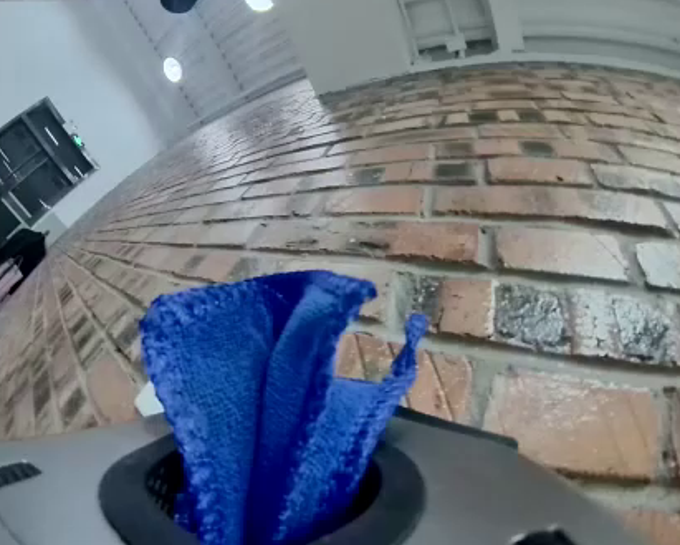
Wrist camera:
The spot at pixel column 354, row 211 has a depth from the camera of 11 in.
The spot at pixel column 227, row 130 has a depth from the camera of 47 in.
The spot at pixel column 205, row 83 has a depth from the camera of 126 in.
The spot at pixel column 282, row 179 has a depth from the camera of 16 in.
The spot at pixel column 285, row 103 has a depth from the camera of 42 in.
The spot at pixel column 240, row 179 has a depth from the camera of 19 in.
